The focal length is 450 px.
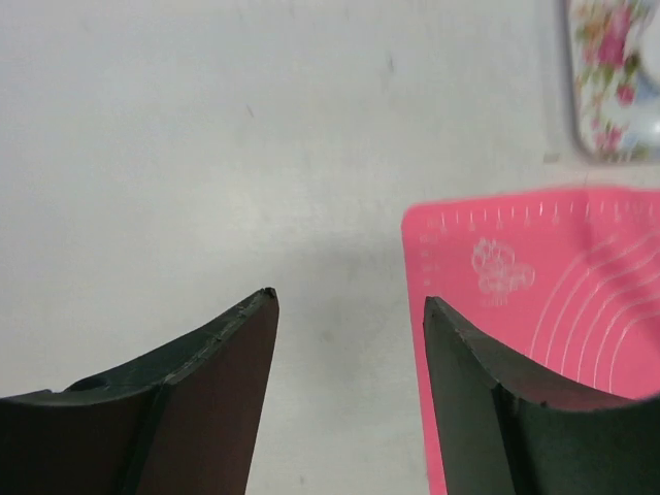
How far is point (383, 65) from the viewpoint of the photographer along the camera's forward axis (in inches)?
11.43

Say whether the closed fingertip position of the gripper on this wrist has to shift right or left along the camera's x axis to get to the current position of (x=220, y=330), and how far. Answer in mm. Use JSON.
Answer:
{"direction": "left", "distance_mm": 32}

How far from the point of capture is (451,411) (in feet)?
0.324

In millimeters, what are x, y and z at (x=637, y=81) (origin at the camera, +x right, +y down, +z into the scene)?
(209, -113, 287)

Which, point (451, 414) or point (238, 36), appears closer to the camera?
point (451, 414)

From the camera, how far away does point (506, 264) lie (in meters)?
0.292

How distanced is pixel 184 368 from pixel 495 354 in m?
0.062

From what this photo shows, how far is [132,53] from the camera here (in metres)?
0.291

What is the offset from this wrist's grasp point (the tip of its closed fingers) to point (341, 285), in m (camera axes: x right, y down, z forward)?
(0.002, 0.006, 0.144)

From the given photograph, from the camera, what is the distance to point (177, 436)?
76 mm

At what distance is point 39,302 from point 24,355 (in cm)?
3.5

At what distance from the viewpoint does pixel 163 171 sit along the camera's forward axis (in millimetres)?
292

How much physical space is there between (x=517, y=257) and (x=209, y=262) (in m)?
0.203

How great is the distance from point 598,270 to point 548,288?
0.121ft

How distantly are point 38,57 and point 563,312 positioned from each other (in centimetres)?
37.8

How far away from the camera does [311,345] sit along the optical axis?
0.293m

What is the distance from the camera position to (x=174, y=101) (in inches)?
11.47

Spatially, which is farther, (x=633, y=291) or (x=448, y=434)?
(x=633, y=291)

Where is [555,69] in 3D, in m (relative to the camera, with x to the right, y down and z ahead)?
(0.152, -0.120, 0.289)

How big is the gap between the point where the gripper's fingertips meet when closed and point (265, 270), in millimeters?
151

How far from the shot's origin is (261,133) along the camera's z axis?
29.1cm

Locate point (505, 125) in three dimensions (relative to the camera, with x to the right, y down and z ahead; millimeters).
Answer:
(118, -82, 291)

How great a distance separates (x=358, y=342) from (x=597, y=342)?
166mm

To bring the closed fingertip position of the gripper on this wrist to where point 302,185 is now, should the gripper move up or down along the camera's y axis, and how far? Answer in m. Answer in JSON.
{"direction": "up", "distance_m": 0.059}
